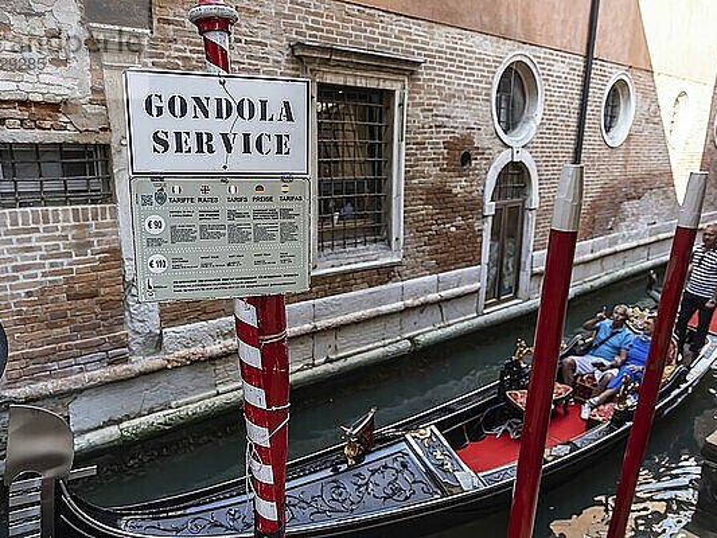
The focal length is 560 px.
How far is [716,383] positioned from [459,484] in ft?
11.1

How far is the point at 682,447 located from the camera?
400cm

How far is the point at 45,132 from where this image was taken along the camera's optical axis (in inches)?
124

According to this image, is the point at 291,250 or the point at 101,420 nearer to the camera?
the point at 291,250

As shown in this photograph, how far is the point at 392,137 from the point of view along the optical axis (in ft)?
15.9

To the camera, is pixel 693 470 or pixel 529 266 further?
pixel 529 266

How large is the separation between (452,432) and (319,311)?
5.55 feet

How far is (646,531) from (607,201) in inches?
214

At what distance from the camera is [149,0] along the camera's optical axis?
3.38 metres

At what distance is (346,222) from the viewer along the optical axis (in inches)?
192

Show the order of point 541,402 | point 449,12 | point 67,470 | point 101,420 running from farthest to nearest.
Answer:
point 449,12 > point 101,420 > point 67,470 > point 541,402

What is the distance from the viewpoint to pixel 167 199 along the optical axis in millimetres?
1303

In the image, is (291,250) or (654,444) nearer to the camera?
(291,250)

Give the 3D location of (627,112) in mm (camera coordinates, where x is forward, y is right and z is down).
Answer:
(7567, 3629, -2114)

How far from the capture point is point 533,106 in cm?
611

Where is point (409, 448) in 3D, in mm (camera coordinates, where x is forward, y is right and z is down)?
(2934, 269, 946)

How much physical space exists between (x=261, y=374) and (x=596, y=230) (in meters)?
7.09

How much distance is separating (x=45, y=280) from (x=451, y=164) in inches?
144

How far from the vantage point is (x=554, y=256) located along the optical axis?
3.66 ft

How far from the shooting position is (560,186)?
3.56 feet

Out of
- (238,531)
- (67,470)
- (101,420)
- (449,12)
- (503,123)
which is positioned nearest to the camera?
(67,470)

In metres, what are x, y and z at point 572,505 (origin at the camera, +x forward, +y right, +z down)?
(3.36, 1.28, 1.42)

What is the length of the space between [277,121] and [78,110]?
96.6 inches
